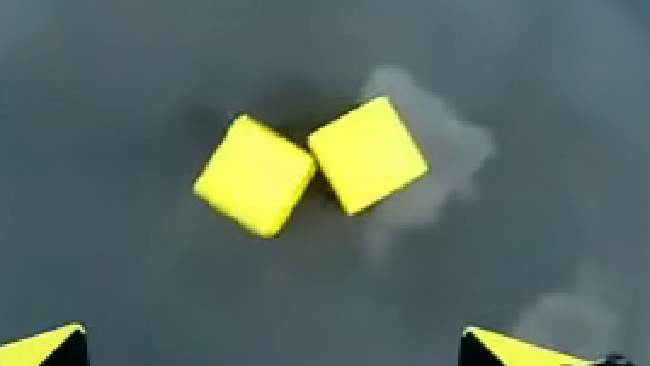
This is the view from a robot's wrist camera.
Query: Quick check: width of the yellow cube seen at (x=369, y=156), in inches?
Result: roughly 1.2 in
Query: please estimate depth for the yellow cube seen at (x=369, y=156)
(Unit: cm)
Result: roughly 16.9 cm
